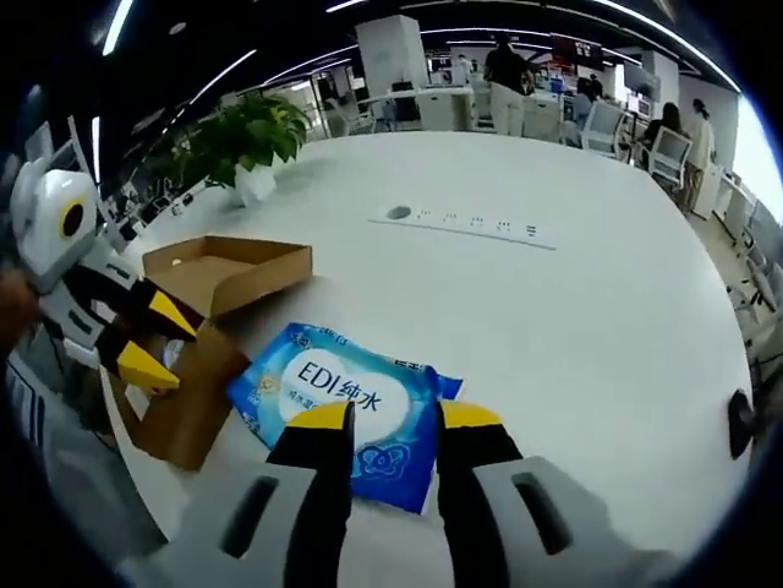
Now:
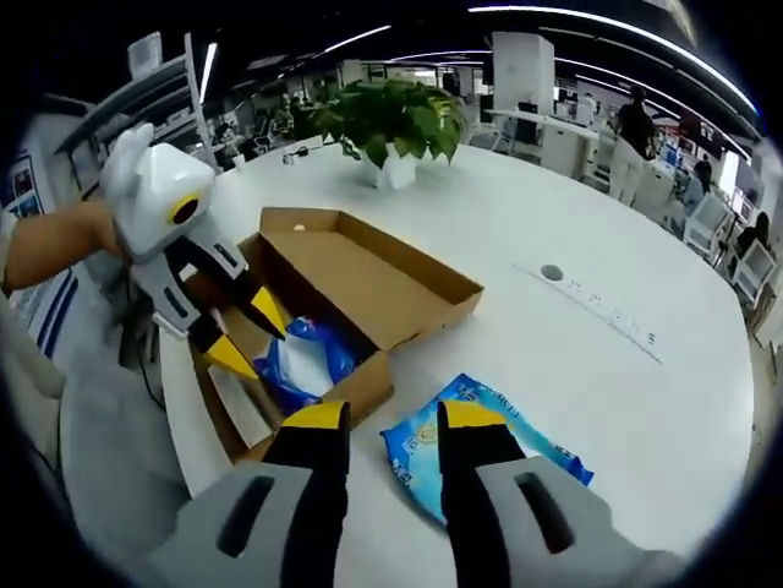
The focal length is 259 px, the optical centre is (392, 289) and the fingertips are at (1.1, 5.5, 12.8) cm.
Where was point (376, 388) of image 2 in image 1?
[222, 357]
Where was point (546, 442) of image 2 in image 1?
[382, 361]
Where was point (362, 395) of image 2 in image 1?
[213, 365]
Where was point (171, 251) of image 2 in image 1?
[70, 279]
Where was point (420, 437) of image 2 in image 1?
[262, 389]
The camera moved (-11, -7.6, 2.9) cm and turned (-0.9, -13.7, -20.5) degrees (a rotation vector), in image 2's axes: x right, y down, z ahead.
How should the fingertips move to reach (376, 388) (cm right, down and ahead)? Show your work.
Match in image 1: (222, 357)
Lens distortion: large, but it mostly cancels out here
Without the rotation = (222, 357) rotated by (0.9, 13.7, 20.5) degrees = (289, 299)
Parallax in y = 299 − 388 = -89 px
Pixels from centre = 299 − 289 = 10 px
Depth = (focal length × move down − pixels from centre × move ahead) ÷ parallax = (259 × (-7.6) − 10 × 2.9) ÷ (-89) = (-1968.4 − 29) ÷ (-89) = -1997.4 ÷ (-89) = 22.4 cm
Right of the camera ≈ -1.5 cm
Down from the camera ≈ 9.1 cm
From the fingertips = (right, down, depth) − fingertips = (-1.5, 9.1, 22.4) − (1.1, 5.5, 12.8) = (-2.6, 3.6, 9.6) cm
Is that point where the fingertips would close? no
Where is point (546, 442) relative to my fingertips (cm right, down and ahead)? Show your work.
Match in image 1: (382, 361)
Lens distortion: too large to triangulate
Depth ≈ 16.3 cm
Right of the camera ≈ 13.1 cm
Down from the camera ≈ 13.1 cm
From the fingertips = (right, down, depth) − fingertips = (13.1, 13.1, 16.3) − (1.1, 5.5, 12.8) = (12.0, 7.6, 3.5) cm
Is that point where the fingertips would close? no
